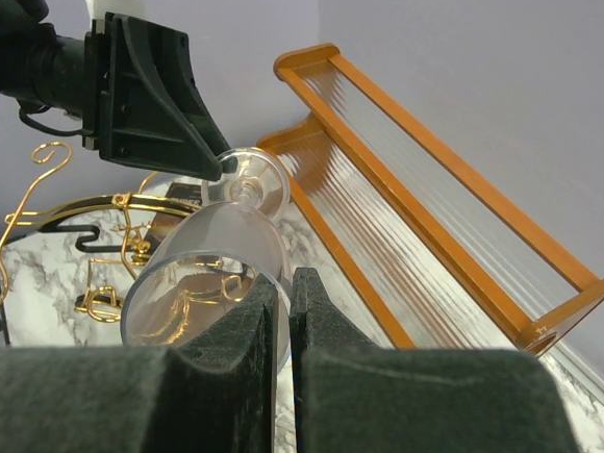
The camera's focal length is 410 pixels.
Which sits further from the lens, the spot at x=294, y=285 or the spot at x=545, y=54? The spot at x=545, y=54.
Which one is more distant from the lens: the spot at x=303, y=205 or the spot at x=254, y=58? The spot at x=254, y=58.
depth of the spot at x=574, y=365 24.0 in.
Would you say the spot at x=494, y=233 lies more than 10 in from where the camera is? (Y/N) Y.
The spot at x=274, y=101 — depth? 36.9 in.
